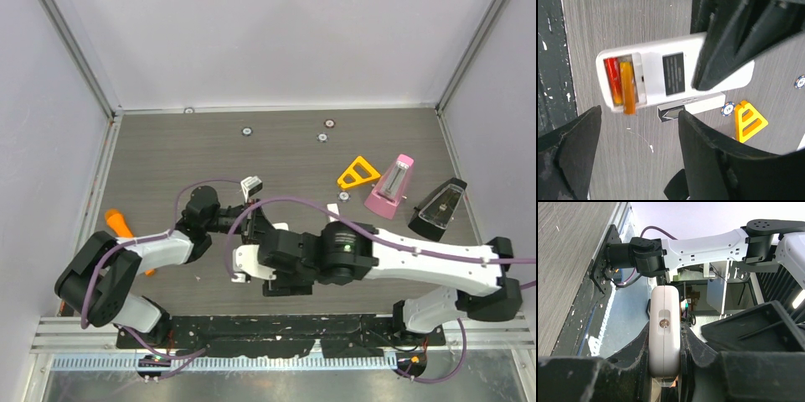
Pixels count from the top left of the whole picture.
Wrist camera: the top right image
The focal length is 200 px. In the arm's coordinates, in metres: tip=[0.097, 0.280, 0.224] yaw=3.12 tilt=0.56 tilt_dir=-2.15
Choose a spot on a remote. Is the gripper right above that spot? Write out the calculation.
Remote: pixel (663, 72)
Spot straight below the gripper: (632, 102)
Error right in the image: about 0.027 m
Error up in the image: about 0.023 m
Image right, in the arm's axes = (cos(yaw), sin(yaw)) = (cos(3.12), sin(3.12)) = (-1.000, 0.022)
Image up, in the arm's axes = (-sin(yaw), cos(yaw)) = (-0.022, -1.000)
Move = error right * image right + error up * image up = 0.027 * (-1.000, 0.022) + 0.023 * (-0.022, -1.000) = (-0.028, -0.022) m
New position = tip + move = (0.097, 0.280) + (-0.028, -0.022) = (0.069, 0.258) m
Length of the move = sqrt((-0.028)^2 + (-0.022)^2) = 0.036 m
Lined up (within 0.02 m)? 0.036 >= 0.02, so no
